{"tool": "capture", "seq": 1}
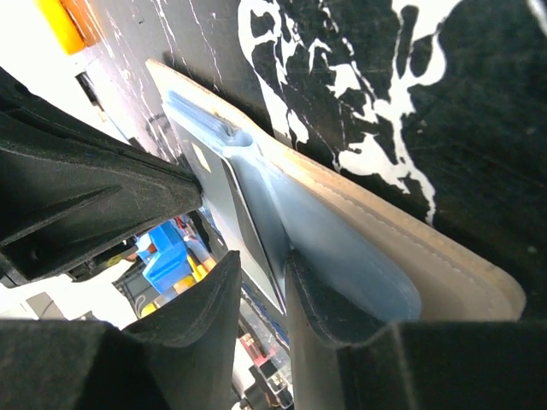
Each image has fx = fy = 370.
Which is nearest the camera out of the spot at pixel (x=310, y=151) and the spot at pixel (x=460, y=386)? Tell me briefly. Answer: The nearer one is the spot at pixel (x=460, y=386).
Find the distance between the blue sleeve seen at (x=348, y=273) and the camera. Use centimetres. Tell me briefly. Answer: Roughly 10.5 cm.
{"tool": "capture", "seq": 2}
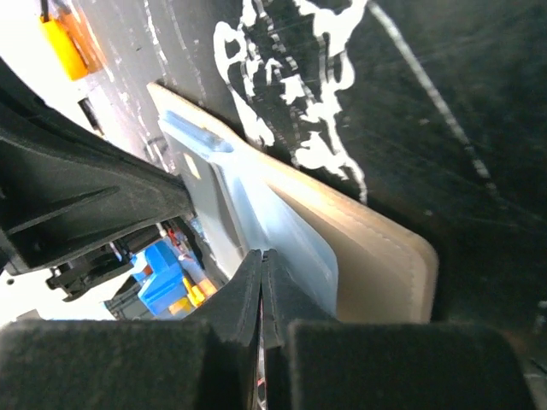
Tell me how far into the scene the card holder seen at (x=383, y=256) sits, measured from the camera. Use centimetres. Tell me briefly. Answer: 8.3 cm, roughly.
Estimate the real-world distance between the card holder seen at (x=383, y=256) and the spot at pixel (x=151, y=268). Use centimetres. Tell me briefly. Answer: Estimated: 86.0 cm.
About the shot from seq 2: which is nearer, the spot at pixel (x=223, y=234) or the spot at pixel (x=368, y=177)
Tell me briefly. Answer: Closer: the spot at pixel (x=368, y=177)
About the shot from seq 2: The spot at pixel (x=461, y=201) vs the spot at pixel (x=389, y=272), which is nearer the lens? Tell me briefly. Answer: Pretty sure it's the spot at pixel (x=461, y=201).
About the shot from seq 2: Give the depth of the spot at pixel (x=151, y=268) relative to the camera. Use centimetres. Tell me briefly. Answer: About 87.0 cm.
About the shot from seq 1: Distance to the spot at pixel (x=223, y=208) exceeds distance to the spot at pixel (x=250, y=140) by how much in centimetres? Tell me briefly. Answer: That's about 5.1 cm.
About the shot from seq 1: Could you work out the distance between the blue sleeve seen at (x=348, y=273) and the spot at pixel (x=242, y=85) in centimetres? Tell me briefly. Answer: I get 6.1 cm.
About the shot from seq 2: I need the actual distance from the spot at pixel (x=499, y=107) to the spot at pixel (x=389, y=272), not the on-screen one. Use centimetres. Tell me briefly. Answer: ~4.6 cm
